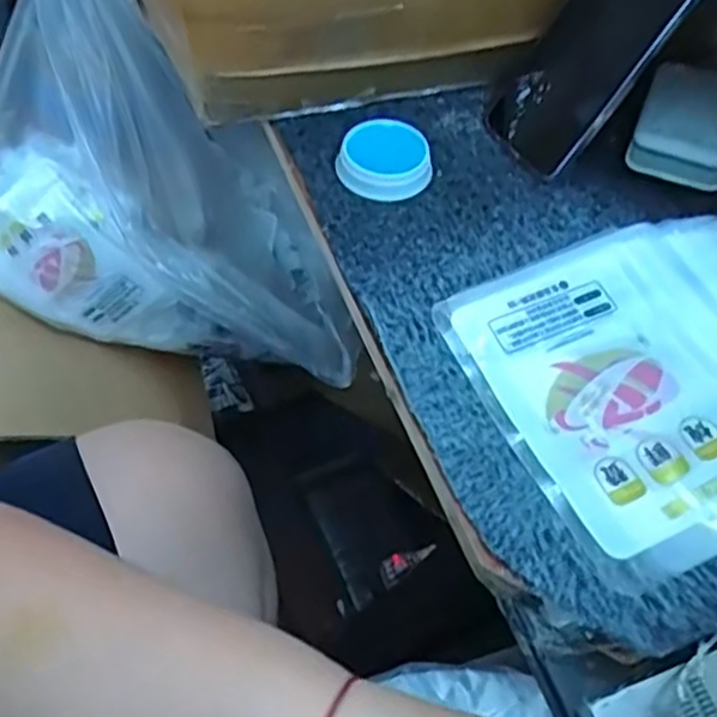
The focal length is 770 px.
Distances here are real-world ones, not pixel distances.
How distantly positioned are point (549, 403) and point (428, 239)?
0.13m

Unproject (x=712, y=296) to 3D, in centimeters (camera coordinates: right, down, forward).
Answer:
(20.4, -3.6, 44.2)

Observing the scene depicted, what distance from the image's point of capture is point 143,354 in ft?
2.68

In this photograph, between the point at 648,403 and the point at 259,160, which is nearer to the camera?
the point at 648,403

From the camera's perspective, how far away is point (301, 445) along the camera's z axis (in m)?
1.04

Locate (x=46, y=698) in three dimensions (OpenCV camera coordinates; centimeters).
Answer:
(-11.0, 12.0, 27.1)

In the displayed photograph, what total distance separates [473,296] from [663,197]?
0.540 feet

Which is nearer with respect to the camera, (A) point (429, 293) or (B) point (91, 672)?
(B) point (91, 672)

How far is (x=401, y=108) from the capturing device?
539 mm

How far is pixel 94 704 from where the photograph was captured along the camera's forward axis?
265mm

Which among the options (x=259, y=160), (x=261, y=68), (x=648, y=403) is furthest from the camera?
(x=259, y=160)

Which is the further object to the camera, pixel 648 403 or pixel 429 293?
pixel 429 293

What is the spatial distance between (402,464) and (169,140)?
1.711ft

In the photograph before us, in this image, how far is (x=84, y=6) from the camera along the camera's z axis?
1.856ft

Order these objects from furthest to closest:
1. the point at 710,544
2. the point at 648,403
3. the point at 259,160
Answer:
the point at 259,160 > the point at 648,403 > the point at 710,544

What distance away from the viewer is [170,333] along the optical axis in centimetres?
76.5

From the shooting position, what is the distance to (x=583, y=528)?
372mm

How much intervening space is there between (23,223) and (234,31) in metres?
0.32

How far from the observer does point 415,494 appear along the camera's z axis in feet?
3.23

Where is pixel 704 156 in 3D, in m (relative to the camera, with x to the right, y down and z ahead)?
(0.226, -0.132, 0.500)

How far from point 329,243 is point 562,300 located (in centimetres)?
14.4

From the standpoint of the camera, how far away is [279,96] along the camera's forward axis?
1.697 feet

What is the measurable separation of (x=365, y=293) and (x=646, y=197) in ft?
0.68
